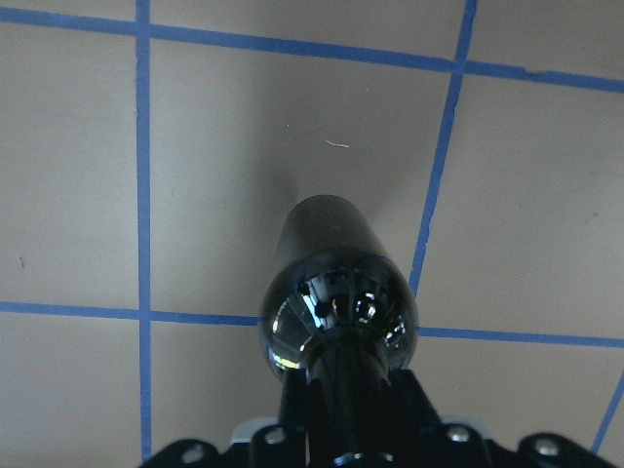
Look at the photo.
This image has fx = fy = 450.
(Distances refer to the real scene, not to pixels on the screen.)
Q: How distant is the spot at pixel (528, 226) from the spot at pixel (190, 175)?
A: around 29.7 centimetres
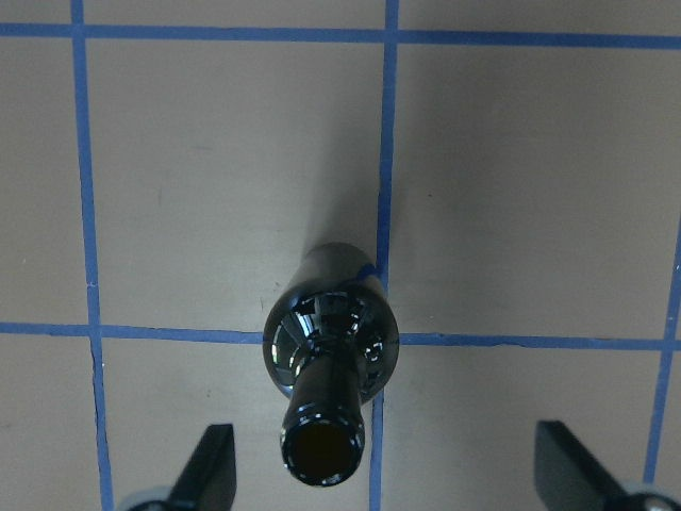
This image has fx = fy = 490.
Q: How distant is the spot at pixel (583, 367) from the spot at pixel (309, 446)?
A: around 33.4 centimetres
